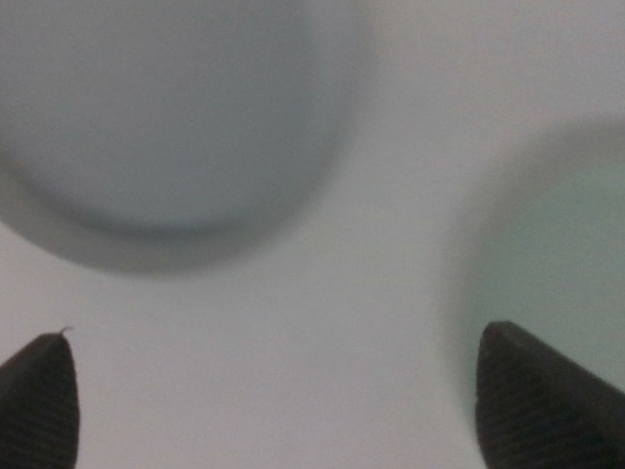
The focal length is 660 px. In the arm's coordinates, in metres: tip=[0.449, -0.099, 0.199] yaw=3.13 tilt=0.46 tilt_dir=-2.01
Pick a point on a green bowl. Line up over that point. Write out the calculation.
Green bowl: pixel (605, 280)
Where the gripper would land: (192, 291)
Gap right in the picture ≈ 0.203 m
Gap up in the picture ≈ -0.008 m
Picture right, in the arm's axes = (cos(yaw), sin(yaw)) = (cos(3.13), sin(3.13)) = (-1.000, 0.012)
Picture up, in the arm's axes = (-sin(yaw), cos(yaw)) = (-0.012, -1.000)
Move = gap right * picture right + gap up * picture up = 0.203 * (-1.000, 0.012) + (-0.008) * (-0.012, -1.000) = (-0.203, 0.010) m
Target = tip + move = (0.449, -0.099) + (-0.203, 0.010) = (0.246, -0.089) m
Distance to move = sqrt((-0.203)^2 + 0.010^2) = 0.203 m
Lined up already (within 0.02 m)? 0.203 >= 0.02, so no
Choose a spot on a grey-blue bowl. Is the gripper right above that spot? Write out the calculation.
Grey-blue bowl: pixel (132, 84)
Where the gripper would land: (192, 291)
Gap right in the picture ≈ -0.022 m
Gap up in the picture ≈ 0.092 m
Picture right, in the arm's axes = (cos(yaw), sin(yaw)) = (cos(3.13), sin(3.13)) = (-1.000, 0.012)
Picture up, in the arm's axes = (-sin(yaw), cos(yaw)) = (-0.012, -1.000)
Move = gap right * picture right + gap up * picture up = -0.022 * (-1.000, 0.012) + 0.092 * (-0.012, -1.000) = (0.021, -0.092) m
Target = tip + move = (0.449, -0.099) + (0.021, -0.092) = (0.470, -0.191) m
Distance to move = sqrt(0.021^2 + (-0.092)^2) = 0.094 m
Lined up (within 0.02 m)? 0.094 >= 0.02, so no
